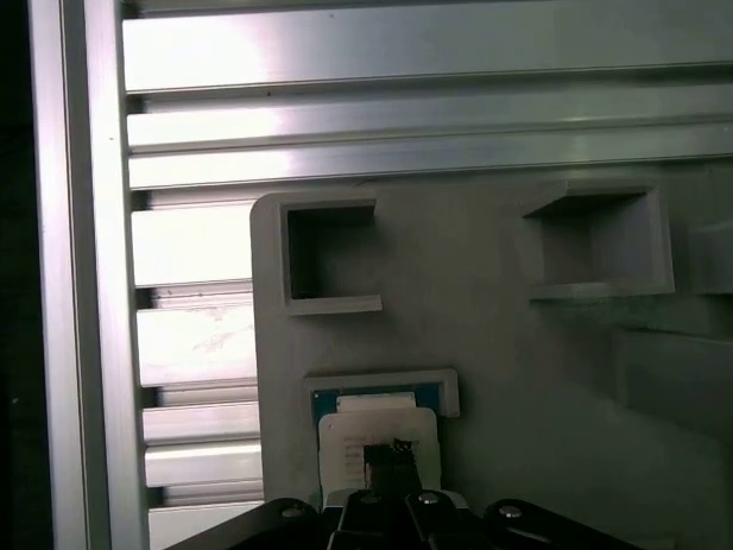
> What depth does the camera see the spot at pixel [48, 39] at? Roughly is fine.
0.19 m
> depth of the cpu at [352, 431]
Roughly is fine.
0.17 m
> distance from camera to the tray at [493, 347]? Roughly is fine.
0.19 m
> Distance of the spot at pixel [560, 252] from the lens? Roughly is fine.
0.19 m
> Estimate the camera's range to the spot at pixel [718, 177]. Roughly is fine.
0.20 m
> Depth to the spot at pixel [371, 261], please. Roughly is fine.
0.19 m
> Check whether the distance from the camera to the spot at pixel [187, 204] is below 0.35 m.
yes
